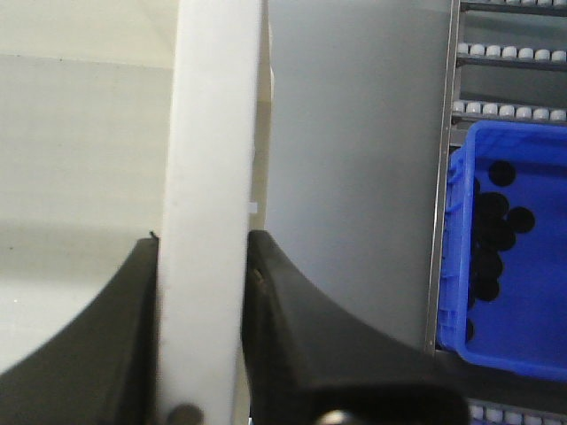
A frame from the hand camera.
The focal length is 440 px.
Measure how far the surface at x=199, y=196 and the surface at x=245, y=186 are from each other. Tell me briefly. About 0.4 in.
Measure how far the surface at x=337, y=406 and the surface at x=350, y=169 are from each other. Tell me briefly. About 42.1 in.
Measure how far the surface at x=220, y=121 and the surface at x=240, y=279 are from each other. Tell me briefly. About 1.3 in.
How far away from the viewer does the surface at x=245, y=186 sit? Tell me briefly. It's 3.6 in away.
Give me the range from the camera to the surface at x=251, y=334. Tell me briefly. The surface at x=251, y=334 sits about 3.8 in away.
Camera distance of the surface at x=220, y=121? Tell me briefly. About 3.6 in.
